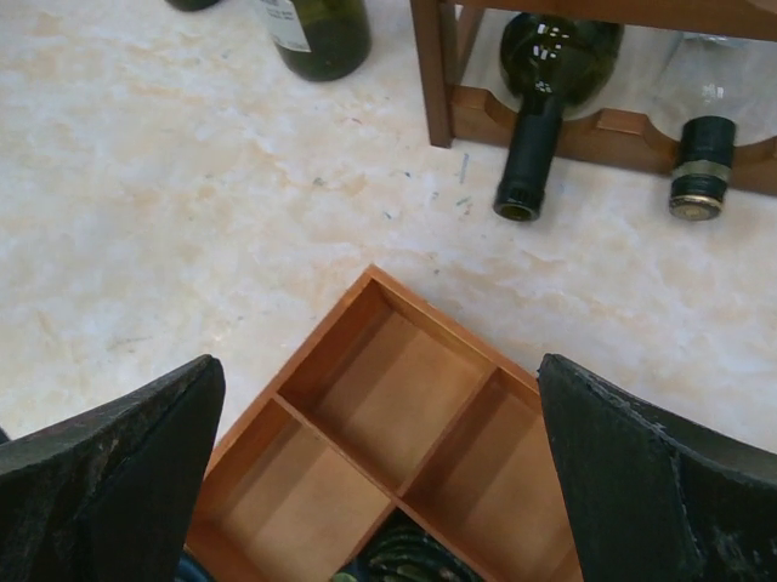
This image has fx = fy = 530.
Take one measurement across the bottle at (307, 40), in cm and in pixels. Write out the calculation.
True span ≈ 7.2 cm
Edges: (273, 40), (370, 40)
Span in pixels = 370 − 273 = 97 px
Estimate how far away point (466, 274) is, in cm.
33.5
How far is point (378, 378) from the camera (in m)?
0.32
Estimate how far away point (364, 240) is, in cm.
35.3
